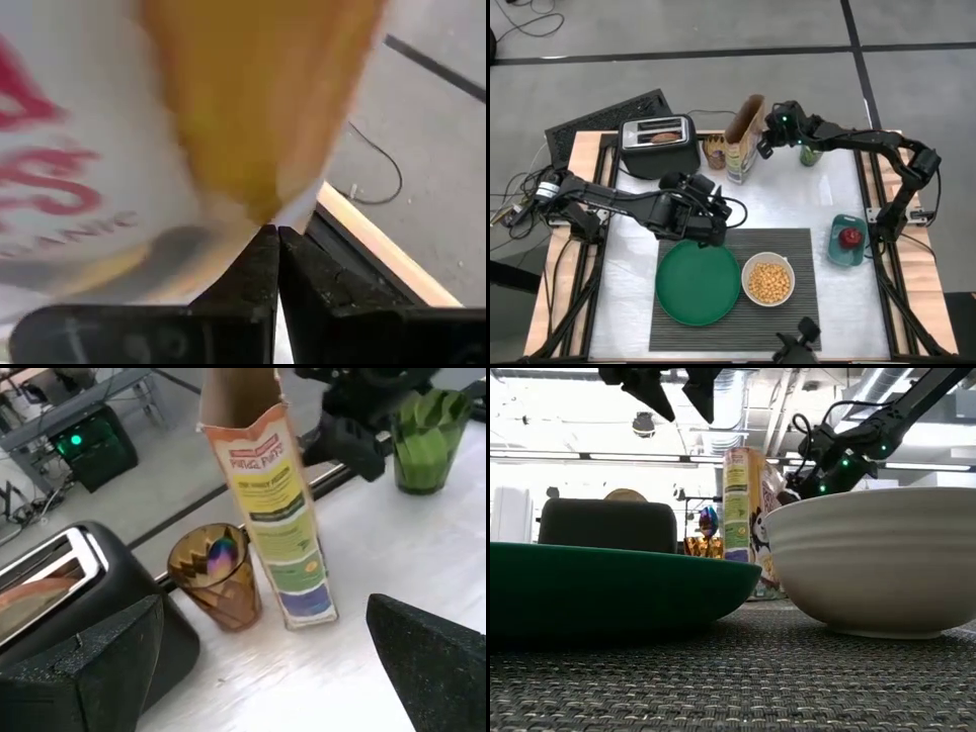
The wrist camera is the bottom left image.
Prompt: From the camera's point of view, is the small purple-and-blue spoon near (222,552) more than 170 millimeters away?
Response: Yep

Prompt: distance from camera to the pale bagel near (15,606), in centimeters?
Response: The distance between the lens and the pale bagel near (15,606) is 24.6 centimeters.

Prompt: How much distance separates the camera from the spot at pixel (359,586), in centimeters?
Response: In this image, the depth of the spot at pixel (359,586) is roughly 39.8 centimeters.

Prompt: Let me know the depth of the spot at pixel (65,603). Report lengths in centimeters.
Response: From the viewpoint of this photo, the spot at pixel (65,603) is 25.1 centimeters away.

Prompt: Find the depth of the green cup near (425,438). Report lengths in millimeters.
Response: Looking through the camera, the green cup near (425,438) is about 399 millimeters away.

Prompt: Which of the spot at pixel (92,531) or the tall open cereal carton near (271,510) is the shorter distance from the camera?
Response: In the depth comparison of the spot at pixel (92,531) and the tall open cereal carton near (271,510), the closer one is the tall open cereal carton near (271,510).

